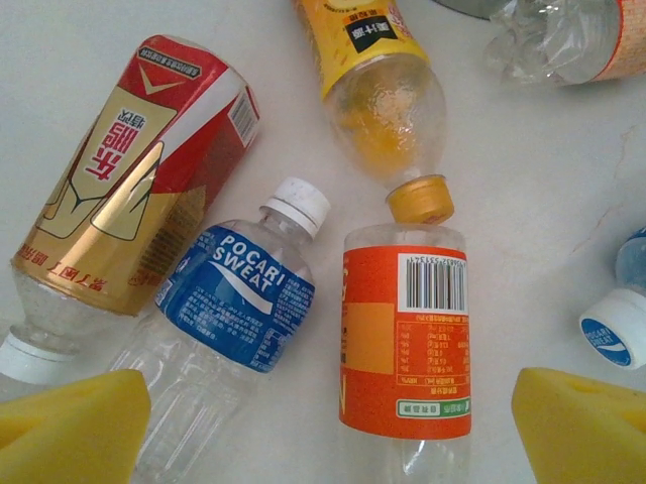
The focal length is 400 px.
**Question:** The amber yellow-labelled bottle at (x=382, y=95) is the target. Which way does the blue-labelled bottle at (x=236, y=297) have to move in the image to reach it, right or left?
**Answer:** right

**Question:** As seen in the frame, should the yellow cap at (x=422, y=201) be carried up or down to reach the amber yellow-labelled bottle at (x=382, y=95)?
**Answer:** up

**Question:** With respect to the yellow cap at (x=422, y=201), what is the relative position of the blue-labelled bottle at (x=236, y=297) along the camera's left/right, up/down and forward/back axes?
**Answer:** left: 8.4 cm, down: 4.3 cm and back: 2.5 cm

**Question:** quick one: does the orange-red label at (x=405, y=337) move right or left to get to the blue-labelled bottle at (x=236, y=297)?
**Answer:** left

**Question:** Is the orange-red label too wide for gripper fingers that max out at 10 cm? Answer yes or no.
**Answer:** no

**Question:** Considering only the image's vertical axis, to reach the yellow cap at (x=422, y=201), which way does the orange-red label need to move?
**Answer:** up

